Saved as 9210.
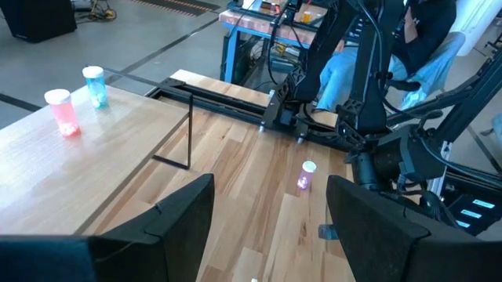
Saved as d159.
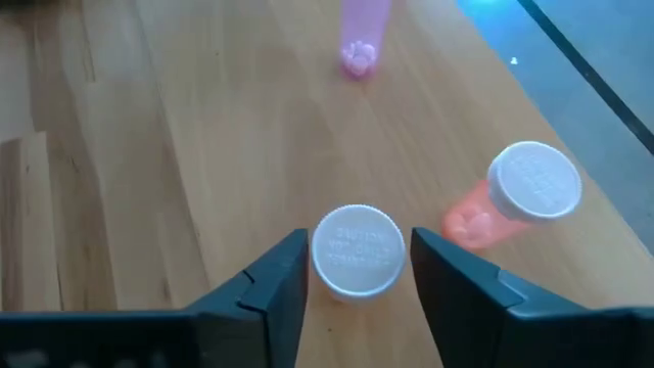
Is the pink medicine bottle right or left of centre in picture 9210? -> left
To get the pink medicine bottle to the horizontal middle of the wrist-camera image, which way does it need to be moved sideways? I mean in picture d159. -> left
